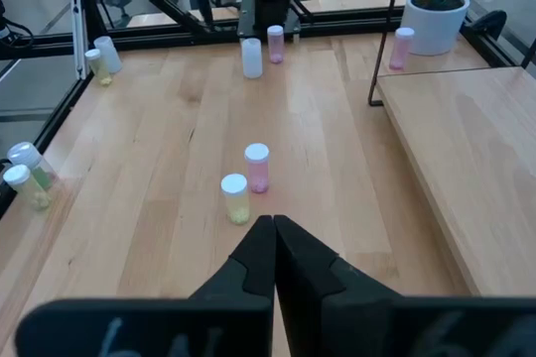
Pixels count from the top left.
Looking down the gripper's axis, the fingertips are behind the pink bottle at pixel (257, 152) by 0.249 m.
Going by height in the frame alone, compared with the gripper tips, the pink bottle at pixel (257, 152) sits higher.
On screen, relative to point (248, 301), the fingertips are higher.
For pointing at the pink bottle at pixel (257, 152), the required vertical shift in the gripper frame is down.
